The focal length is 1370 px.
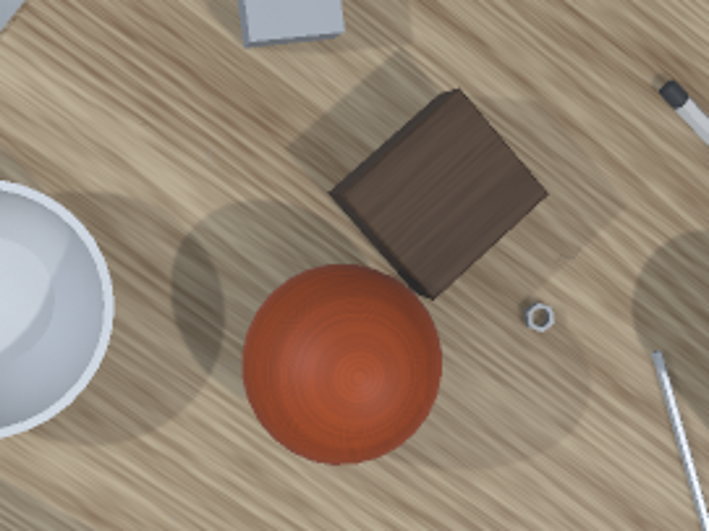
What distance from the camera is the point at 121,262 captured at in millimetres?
481

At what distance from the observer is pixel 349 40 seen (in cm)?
48.8

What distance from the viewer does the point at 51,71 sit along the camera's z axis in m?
0.473

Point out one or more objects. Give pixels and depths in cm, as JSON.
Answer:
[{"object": "nut", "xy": [545, 323], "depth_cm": 50.4}, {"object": "block", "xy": [438, 194], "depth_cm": 46.5}, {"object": "ball", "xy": [341, 364], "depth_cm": 42.8}]

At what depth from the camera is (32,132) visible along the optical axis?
18.62 inches

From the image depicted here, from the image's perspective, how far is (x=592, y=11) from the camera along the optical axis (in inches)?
19.79
